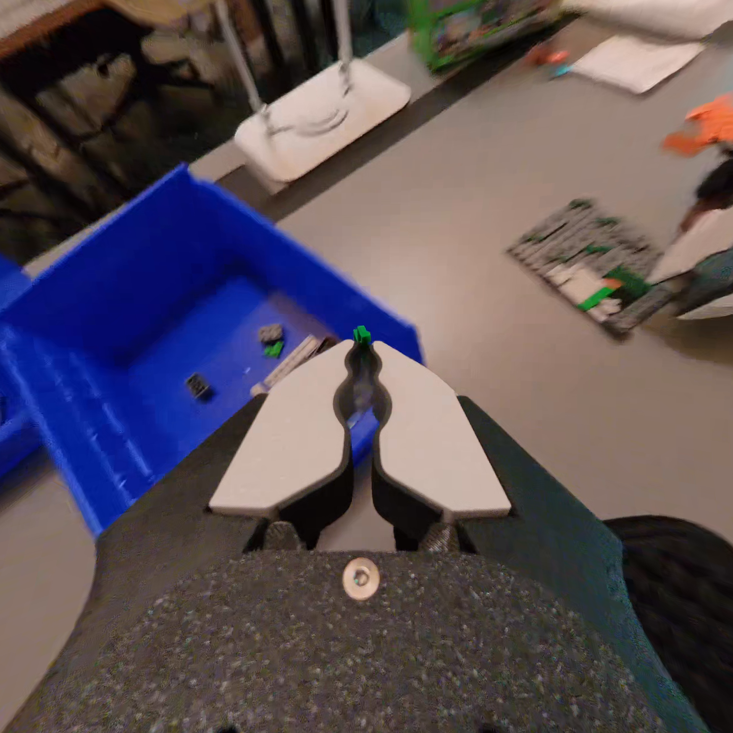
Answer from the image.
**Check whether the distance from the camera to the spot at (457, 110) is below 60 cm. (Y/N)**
Y

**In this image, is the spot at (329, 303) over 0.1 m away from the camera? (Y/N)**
Y

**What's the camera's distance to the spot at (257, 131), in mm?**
451 mm

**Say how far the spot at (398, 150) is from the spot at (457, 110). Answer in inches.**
3.9 in

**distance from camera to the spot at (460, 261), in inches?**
12.6 in

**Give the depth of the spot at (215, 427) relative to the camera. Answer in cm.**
29.7 cm

